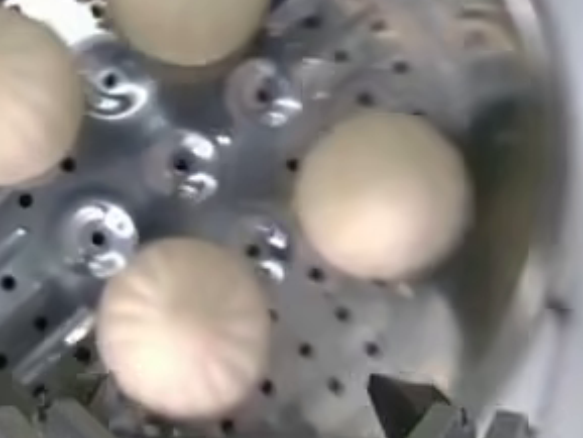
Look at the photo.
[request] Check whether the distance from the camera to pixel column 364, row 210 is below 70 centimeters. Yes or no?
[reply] yes
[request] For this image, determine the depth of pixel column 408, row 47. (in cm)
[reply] about 33.1 centimeters
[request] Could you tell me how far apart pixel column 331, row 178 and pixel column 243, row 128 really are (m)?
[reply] about 0.050 meters
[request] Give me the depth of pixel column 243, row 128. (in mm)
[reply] about 309 millimeters
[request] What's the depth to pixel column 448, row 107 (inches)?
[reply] about 12.9 inches
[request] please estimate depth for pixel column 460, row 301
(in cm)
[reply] about 28.9 centimeters
